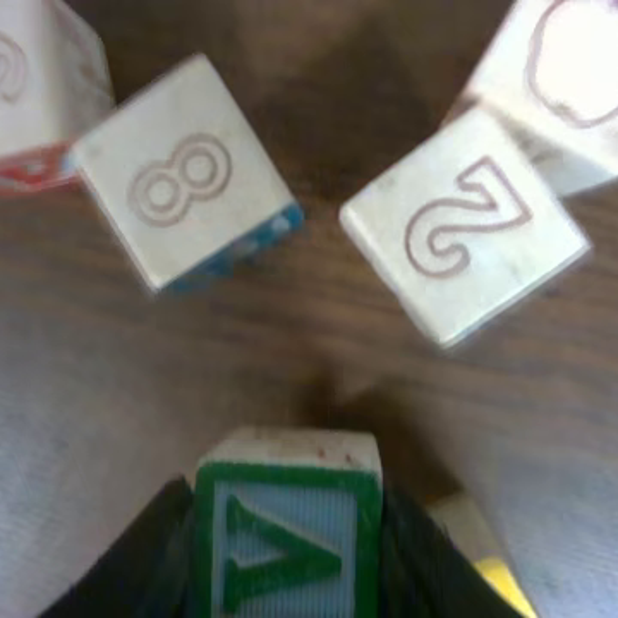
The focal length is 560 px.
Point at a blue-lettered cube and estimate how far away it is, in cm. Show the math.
Pixel: (191, 191)
Edge pixels: (111, 225), (256, 136)
Span in the image = √((256 - 111)² + (225 - 136)²) = 170 px
Physical span ≈ 2.9 cm
Distance from the camera = focal length × physical span / span in the image = 560 × 2.9 / 170 = 9.6 cm
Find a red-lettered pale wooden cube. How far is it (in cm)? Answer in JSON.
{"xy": [0, 62], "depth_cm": 9.7}
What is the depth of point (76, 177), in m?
0.124
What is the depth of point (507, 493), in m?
0.121
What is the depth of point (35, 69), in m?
0.096
